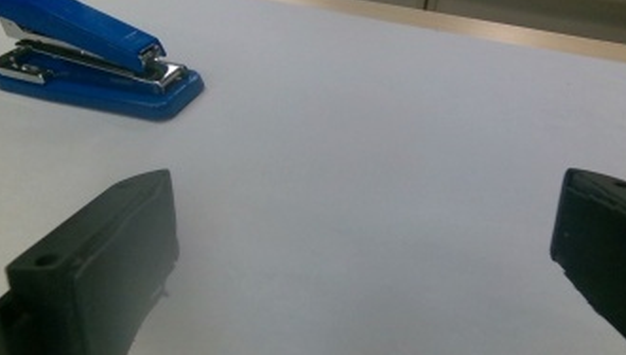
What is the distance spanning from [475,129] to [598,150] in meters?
0.070

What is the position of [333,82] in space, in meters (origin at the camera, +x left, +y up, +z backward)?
(-0.015, 0.067, -0.284)

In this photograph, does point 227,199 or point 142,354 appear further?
point 227,199

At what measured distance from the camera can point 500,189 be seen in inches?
8.16

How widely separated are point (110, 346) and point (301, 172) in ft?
0.502

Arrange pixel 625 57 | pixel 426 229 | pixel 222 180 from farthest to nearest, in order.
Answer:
pixel 625 57 → pixel 222 180 → pixel 426 229

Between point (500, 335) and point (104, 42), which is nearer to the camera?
point (500, 335)

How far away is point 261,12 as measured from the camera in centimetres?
37.5

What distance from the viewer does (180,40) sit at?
0.328 m

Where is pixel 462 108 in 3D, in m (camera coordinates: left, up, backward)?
(-0.097, 0.045, -0.262)

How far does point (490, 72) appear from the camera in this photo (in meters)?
0.297

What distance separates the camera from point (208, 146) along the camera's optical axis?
230 mm

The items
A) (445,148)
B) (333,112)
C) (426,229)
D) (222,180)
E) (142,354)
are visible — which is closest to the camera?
(142,354)

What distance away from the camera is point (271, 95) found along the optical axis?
0.270m

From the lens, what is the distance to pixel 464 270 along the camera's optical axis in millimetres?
172

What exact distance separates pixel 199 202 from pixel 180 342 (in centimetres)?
6.8

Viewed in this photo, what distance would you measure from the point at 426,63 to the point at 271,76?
11.8 cm

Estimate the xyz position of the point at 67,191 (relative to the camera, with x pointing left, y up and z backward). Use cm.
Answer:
(12.0, -0.7, -20.4)

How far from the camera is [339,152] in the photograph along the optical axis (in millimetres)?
229

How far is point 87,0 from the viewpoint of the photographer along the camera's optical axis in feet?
1.270

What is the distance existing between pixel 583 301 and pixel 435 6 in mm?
1390

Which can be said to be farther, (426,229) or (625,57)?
(625,57)

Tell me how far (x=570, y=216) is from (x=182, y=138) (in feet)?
0.656
